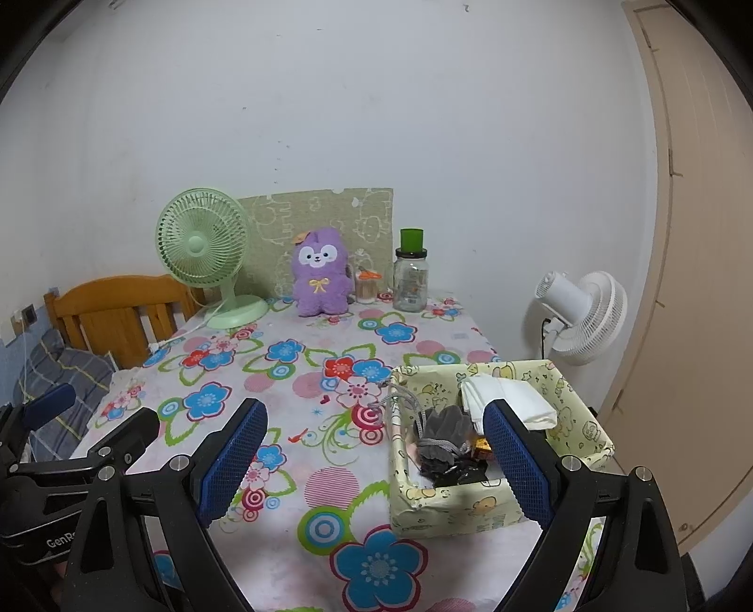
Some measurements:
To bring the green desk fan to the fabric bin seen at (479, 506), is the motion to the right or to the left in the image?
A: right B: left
A
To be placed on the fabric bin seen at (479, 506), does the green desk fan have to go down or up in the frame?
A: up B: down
B
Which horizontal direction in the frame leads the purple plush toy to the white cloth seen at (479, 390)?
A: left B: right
B
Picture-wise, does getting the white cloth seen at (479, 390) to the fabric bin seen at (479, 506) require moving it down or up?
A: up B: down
B
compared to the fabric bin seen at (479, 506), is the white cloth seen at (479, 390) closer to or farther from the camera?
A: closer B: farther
B
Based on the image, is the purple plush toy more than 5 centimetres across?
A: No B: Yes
B
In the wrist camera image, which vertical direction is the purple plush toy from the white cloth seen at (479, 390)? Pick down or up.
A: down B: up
B
